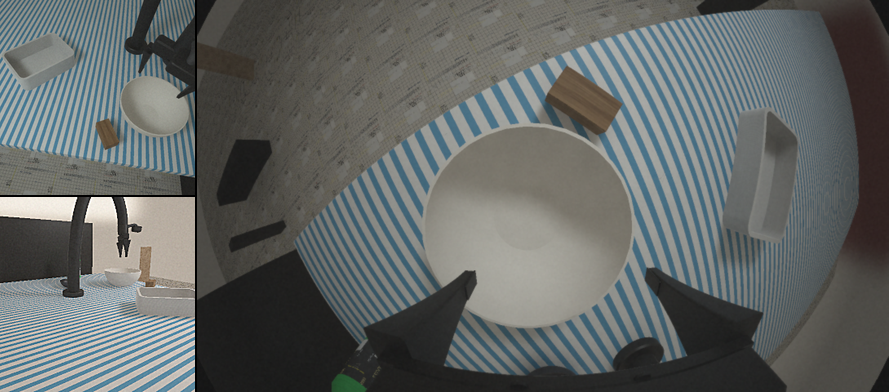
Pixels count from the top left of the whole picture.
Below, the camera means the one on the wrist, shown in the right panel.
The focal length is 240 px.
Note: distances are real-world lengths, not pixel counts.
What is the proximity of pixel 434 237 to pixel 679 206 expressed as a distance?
30.0 cm

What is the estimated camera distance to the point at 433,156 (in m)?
0.250

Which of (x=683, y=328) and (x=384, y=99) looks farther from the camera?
(x=384, y=99)

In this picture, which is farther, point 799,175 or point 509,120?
point 799,175

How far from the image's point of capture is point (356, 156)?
0.994 meters

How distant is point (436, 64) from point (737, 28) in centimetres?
119.9

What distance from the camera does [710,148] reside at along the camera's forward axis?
0.919 feet

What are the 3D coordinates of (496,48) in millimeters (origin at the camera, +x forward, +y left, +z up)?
(995, 231, 729)

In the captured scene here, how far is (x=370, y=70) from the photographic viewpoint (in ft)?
3.063

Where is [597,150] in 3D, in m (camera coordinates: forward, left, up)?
(0.188, -0.044, 0.037)

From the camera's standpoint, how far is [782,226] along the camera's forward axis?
0.262m

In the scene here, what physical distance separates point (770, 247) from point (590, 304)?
0.450 meters

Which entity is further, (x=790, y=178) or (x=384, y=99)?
(x=384, y=99)

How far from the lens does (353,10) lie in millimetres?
838

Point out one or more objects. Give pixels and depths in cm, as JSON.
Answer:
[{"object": "bowl", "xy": [529, 224], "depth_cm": 26.6}, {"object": "bin", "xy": [771, 175], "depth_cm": 29.9}, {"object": "bottle", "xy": [358, 371], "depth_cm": 19.0}, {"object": "block", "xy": [583, 101], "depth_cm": 22.5}]

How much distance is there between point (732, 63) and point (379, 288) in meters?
0.658

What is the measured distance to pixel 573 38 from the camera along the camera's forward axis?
1020 mm

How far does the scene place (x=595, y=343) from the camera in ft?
1.002
